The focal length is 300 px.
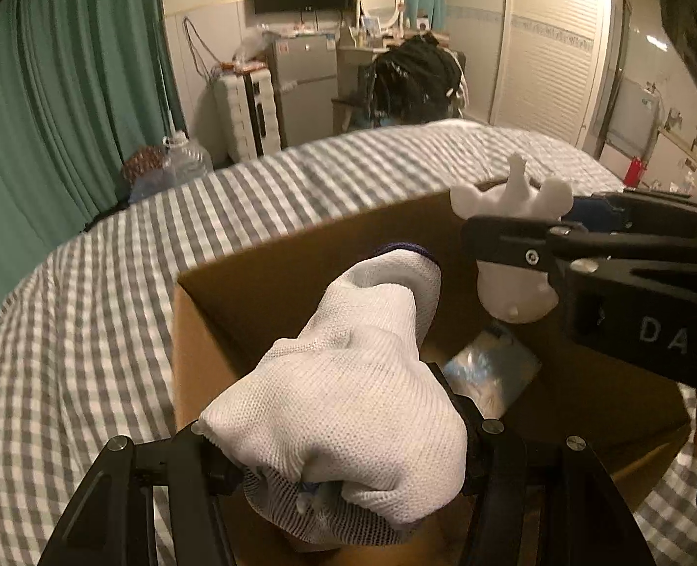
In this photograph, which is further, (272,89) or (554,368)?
(272,89)

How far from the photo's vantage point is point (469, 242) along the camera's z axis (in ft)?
0.372

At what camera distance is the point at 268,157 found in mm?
351

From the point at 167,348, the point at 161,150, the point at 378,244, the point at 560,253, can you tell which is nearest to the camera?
the point at 560,253

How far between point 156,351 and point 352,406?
20.0 cm

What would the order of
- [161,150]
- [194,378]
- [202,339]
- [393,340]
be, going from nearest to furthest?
1. [393,340]
2. [194,378]
3. [202,339]
4. [161,150]

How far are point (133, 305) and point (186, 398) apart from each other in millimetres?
167

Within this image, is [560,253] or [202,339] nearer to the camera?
[560,253]

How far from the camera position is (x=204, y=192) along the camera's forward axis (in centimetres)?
30.7

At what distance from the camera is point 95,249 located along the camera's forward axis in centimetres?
24.8

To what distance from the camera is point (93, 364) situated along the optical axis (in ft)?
0.556

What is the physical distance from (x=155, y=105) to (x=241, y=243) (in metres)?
1.949

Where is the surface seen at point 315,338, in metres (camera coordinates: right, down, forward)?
(-0.011, 0.018, 0.099)

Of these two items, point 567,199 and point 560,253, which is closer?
point 560,253

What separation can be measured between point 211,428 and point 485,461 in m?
0.074

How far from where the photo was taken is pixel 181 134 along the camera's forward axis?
1225mm

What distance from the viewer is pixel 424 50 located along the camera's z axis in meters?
0.979

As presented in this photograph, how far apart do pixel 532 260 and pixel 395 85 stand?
129.0 cm

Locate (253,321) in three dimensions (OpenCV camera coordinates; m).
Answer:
(-0.055, 0.022, 0.169)

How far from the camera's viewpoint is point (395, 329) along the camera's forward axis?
3.99 inches

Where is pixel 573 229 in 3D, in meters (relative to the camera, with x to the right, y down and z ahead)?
(0.064, -0.016, 0.068)

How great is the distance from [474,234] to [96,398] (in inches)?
10.28

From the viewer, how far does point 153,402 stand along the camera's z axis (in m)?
0.172
